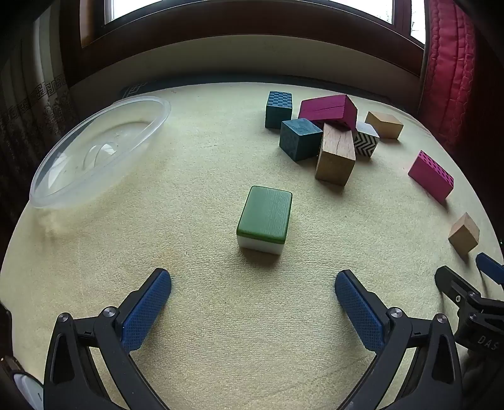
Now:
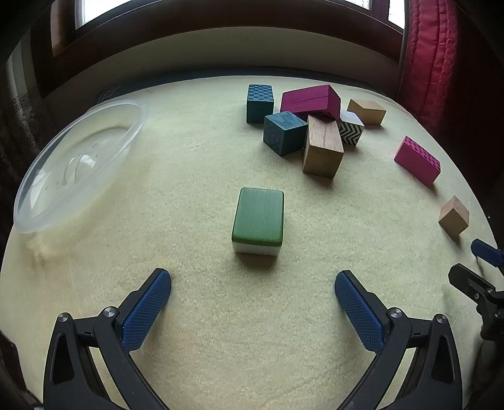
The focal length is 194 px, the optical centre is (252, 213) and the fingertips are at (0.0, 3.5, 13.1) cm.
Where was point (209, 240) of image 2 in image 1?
[216, 233]
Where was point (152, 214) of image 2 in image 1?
[164, 204]
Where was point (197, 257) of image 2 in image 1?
[202, 248]
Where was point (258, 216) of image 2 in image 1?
[264, 213]
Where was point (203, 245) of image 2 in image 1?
[209, 238]
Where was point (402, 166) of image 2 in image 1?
[416, 180]
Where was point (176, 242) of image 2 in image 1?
[184, 232]
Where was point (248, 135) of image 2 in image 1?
[265, 139]
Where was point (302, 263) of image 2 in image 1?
[304, 264]
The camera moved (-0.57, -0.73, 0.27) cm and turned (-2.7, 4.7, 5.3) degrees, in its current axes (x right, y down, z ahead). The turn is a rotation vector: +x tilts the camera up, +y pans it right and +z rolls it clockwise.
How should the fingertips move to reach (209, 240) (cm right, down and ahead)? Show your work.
In image 1: (216, 233)
Lens distortion: small
Corrected for the turn = (216, 233) rotated by (2.7, -4.7, -5.3) degrees = (201, 228)
Parallax in y = 228 - 240 = -12 px
Pixels from centre = 228 - 213 = 15 px
Depth = (focal length * move down - pixels from centre * move ahead) / parallax = (194 * (-0.73) - 15 * 0.27) / (-12) = (-141.62 - 4.05) / (-12) = -145.67 / (-12) = 12.1 cm
Right of the camera = (x - centre x) * depth / focal length = (209 - 252) * 12.1 / 194 = -2.7 cm
Down from the camera = (y - centre y) * depth / focal length = (240 - 213) * 12.1 / 194 = 1.7 cm
Offset = (right, down, depth) - fingertips = (-2.7, 1.7, 12.1) - (0.0, 3.5, 13.1) = (-2.7, -1.8, -1.0) cm
Is that point where the fingertips would close? no
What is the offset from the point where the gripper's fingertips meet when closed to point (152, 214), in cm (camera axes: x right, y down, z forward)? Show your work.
In image 1: (164, 204)
Lens distortion: small
Corrected for the turn = (164, 204) rotated by (2.7, -4.7, -5.3) degrees = (143, 204)
Parallax in y = 204 - 214 = -10 px
Pixels from centre = 204 - 213 = -9 px
Depth = (focal length * move down - pixels from centre * move ahead) / parallax = (194 * (-0.73) - (-9) * 0.27) / (-10) = (-141.62 - (-2.43)) / (-10) = -139.19 / (-10) = 13.9 cm
Right of the camera ~ -7.9 cm
Down from the camera ~ 0.1 cm
Offset = (right, down, depth) - fingertips = (-7.9, 0.1, 13.9) - (0.0, 3.5, 13.1) = (-7.9, -3.4, 0.8) cm
Is that point where the fingertips would close? no
